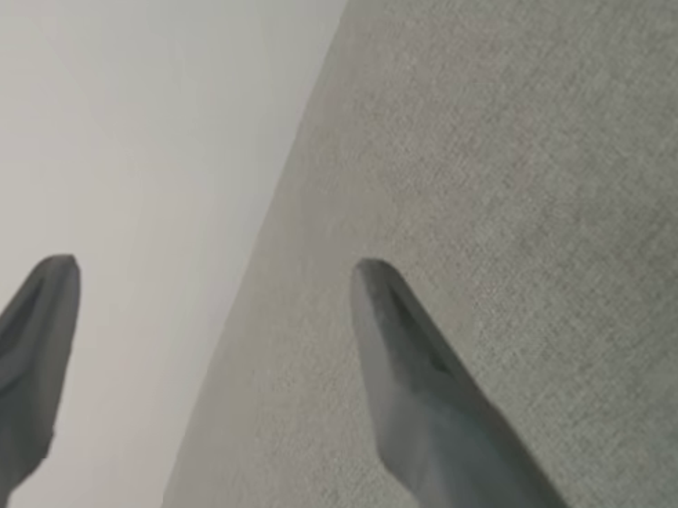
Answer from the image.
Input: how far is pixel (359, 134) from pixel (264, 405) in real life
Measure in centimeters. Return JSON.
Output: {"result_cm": 18.0}
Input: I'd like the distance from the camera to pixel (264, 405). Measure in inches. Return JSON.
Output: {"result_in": 16.7}
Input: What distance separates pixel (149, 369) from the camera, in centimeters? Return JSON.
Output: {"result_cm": 72.3}
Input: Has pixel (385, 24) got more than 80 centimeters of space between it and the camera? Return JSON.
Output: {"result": false}
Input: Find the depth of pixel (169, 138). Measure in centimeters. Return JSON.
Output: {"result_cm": 57.1}
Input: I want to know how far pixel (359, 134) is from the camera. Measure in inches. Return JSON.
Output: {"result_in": 13.2}
